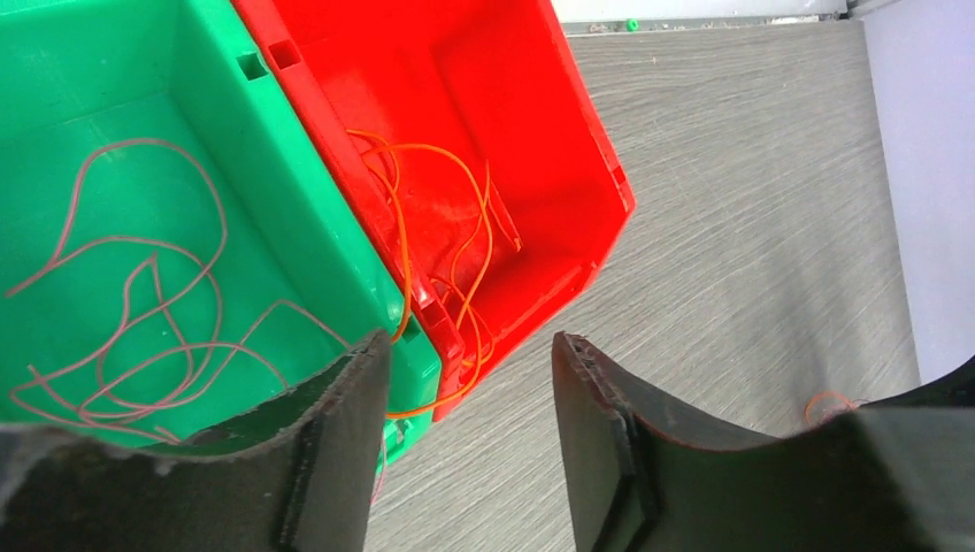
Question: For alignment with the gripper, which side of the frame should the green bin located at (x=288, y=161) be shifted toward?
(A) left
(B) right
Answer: (B) right

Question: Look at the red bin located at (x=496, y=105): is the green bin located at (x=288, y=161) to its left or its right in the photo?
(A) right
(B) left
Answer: (B) left

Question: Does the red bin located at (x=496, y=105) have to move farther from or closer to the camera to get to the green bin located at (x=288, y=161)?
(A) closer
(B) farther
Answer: (A) closer

